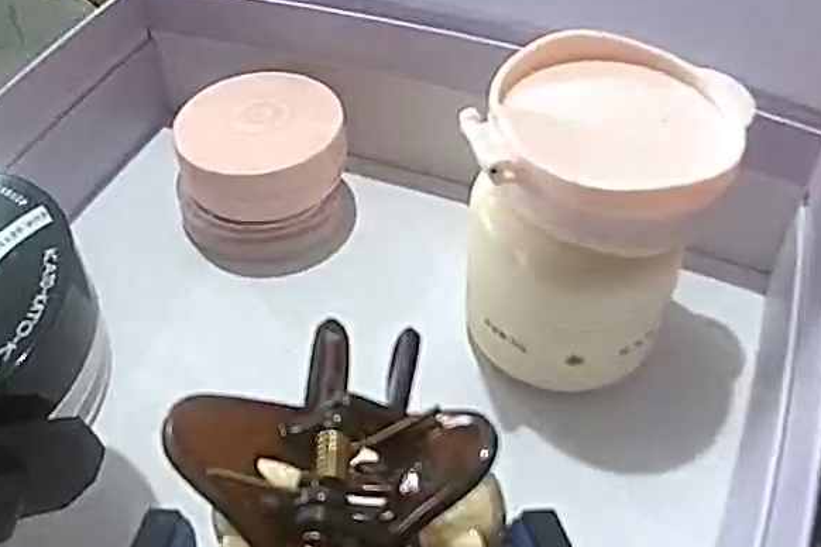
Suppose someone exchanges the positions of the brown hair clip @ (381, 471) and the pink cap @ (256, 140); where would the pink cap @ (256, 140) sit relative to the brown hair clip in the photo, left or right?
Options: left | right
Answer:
right
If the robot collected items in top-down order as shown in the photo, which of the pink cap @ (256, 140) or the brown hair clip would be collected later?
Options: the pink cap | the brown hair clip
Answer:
the brown hair clip
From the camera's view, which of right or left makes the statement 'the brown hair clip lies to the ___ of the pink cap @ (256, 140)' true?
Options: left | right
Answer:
right
